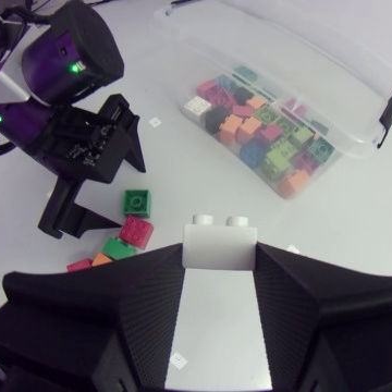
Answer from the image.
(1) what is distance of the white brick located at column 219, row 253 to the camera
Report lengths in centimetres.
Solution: I'd estimate 10.0 centimetres.
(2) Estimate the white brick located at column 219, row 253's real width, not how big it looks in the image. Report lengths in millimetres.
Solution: Somewhere near 19 millimetres.
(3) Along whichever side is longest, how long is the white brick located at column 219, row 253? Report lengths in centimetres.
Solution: Roughly 3.0 centimetres at its longest.
